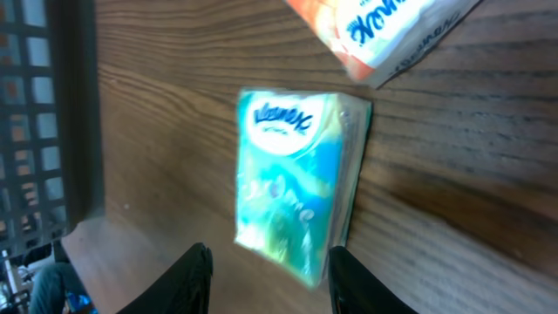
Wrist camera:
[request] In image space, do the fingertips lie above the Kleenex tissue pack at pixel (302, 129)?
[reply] no
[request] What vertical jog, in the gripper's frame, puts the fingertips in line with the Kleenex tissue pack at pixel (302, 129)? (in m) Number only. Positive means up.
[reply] 0.037
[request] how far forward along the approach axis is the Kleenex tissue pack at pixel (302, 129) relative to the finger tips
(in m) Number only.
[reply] 0.027
